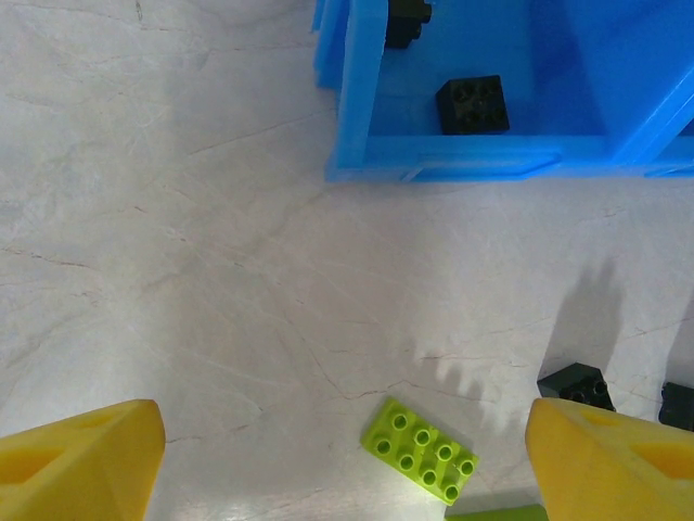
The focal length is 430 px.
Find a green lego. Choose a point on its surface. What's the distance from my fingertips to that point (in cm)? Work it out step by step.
Where the fingertips would meet: at (344, 423), depth ≈ 9.3 cm
Green lego: at (403, 440), depth ≈ 23.6 cm
Forward = object depth - fingertip depth = 23.6 - 9.3 = 14.3 cm
Right of the fingertips ≈ 3.4 cm
Down from the fingertips ≈ 6.4 cm
Distance = √(forward² + right² + down²) = √(14.3² + 3.4² + 6.4²) = 16.0 cm
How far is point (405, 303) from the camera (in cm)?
24.9
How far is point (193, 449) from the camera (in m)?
0.225
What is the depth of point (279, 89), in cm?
24.0
